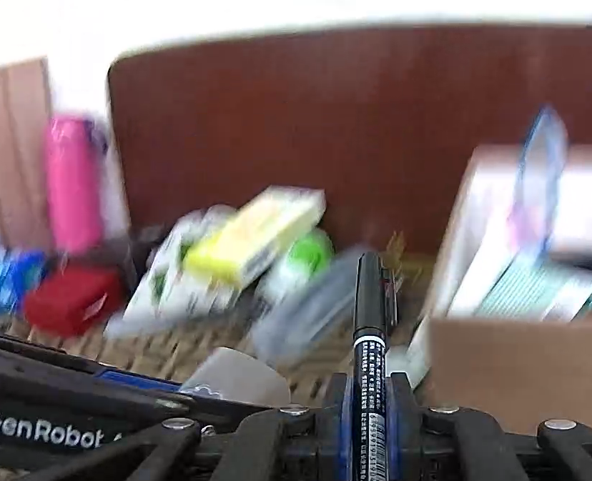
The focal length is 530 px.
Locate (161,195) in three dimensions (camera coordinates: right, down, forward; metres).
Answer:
(-0.154, -0.052, 0.598)

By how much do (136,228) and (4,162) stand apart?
18.9cm

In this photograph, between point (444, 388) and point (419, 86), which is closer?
point (444, 388)

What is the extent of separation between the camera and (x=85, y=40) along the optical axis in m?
0.58

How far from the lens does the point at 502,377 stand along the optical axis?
0.22m

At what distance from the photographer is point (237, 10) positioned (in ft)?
1.68

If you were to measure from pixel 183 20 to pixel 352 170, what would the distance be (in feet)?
0.81

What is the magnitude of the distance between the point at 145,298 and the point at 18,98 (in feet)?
1.08

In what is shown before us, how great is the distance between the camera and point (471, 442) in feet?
0.27

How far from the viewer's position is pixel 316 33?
0.47m

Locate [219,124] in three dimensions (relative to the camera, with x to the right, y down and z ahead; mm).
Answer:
(-80, -119, 539)

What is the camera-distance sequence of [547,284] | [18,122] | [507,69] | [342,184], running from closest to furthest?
[547,284] → [507,69] → [342,184] → [18,122]

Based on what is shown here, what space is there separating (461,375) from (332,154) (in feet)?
1.04

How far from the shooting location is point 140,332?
465 millimetres

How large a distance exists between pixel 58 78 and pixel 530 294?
1.977 feet

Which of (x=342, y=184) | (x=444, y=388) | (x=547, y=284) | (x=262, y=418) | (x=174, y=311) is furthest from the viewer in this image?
(x=342, y=184)

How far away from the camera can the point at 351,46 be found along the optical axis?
46.3cm

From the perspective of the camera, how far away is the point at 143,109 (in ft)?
1.88

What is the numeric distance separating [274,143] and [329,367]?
239mm

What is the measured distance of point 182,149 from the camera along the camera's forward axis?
0.57 m

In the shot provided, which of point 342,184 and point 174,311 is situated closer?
point 174,311

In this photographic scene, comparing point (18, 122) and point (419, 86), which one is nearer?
point (419, 86)

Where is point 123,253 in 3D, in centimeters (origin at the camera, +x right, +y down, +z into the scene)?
(-17.9, 1.2, 53.2)
